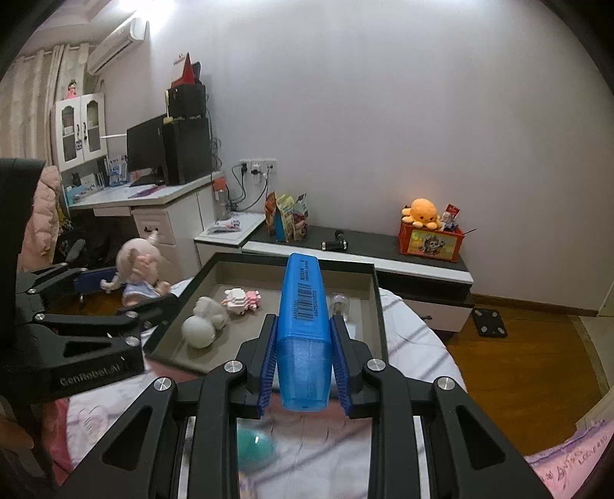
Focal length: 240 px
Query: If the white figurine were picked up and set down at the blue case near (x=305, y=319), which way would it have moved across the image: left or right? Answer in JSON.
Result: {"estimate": "right"}
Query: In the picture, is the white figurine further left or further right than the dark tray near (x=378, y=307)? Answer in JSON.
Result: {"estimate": "left"}
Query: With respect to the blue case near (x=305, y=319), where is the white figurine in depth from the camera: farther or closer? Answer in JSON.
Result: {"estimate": "farther"}
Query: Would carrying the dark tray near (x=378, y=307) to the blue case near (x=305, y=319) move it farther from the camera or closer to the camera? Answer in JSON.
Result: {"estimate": "closer"}
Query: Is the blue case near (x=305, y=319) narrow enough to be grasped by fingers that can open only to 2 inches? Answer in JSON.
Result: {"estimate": true}
